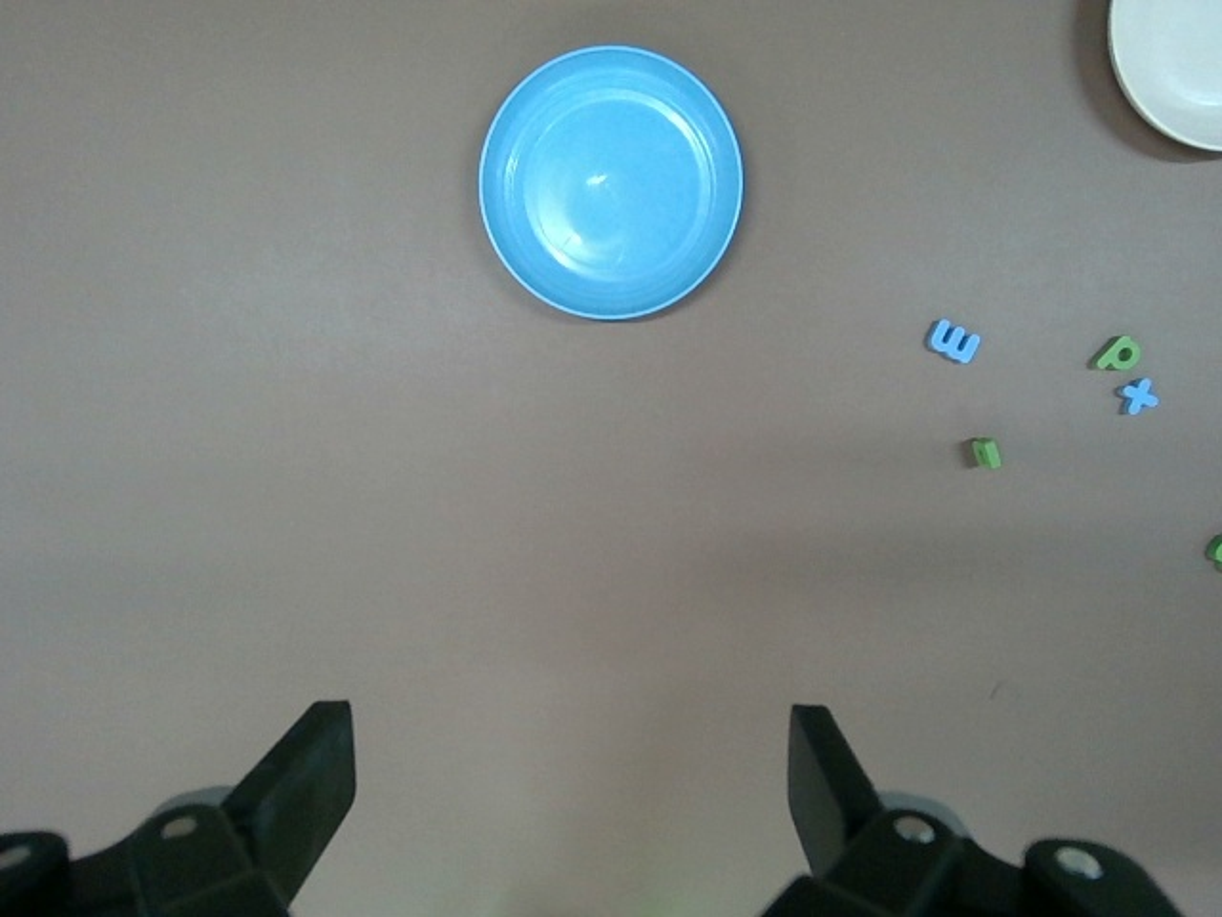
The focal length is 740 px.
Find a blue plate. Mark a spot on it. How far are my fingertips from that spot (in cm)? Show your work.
Where the fingertips would meet: at (570, 746), depth: about 16.4 cm
Blue plate: at (613, 161), depth: about 57.2 cm
Forward = object depth - fingertip depth = 57.2 - 16.4 = 40.8 cm
Right of the fingertips: about 0.8 cm
Down from the fingertips: about -29.9 cm
Distance = sqrt(forward^2 + right^2 + down^2) = sqrt(40.8^2 + 0.8^2 + (-29.9)^2) = 50.6 cm
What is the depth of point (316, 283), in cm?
59.5
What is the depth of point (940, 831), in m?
0.10
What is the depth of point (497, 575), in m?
0.63
